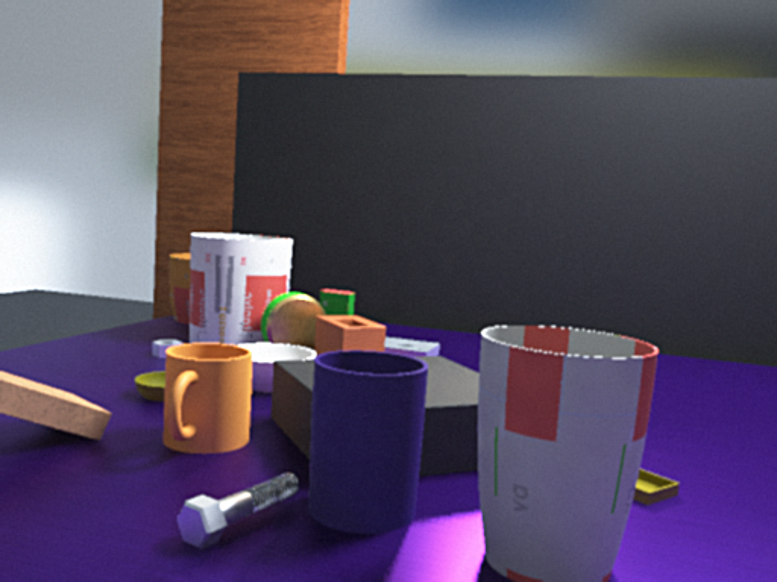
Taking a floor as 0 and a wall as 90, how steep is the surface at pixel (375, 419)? 89 degrees
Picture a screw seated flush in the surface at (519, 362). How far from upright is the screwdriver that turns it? 89 degrees
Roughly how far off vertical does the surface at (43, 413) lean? 0 degrees
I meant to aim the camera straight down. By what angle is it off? 84 degrees
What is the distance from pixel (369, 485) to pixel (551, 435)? 0.13m
